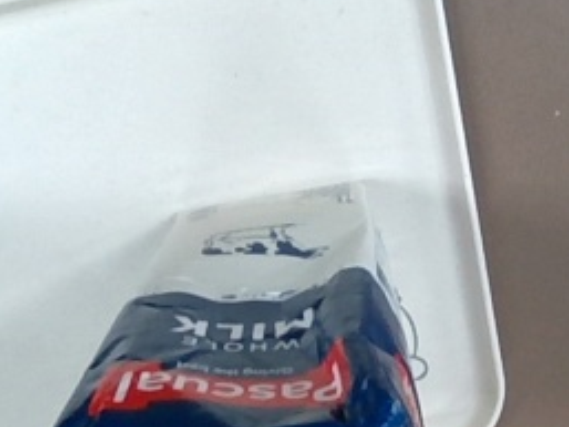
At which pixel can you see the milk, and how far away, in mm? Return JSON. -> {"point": [249, 417], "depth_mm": 156}
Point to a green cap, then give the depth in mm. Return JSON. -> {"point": null, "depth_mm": null}
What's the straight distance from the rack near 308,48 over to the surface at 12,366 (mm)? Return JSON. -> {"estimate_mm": null}
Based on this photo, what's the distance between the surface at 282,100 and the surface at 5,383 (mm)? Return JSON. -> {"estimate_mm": 162}
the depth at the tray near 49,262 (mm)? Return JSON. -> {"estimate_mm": 343}
